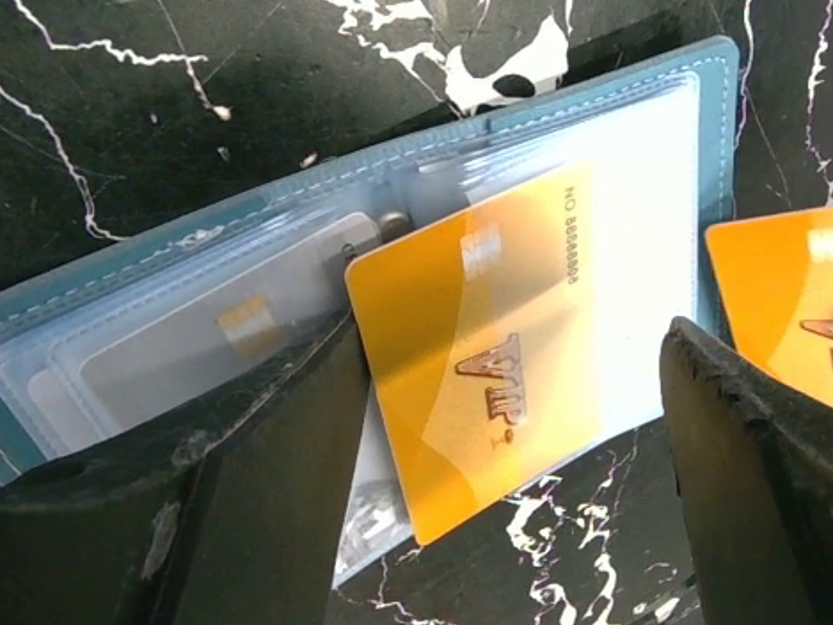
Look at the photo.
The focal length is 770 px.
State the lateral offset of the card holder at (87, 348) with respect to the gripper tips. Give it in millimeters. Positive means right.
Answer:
-69
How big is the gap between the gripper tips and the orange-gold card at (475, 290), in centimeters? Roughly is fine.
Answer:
1
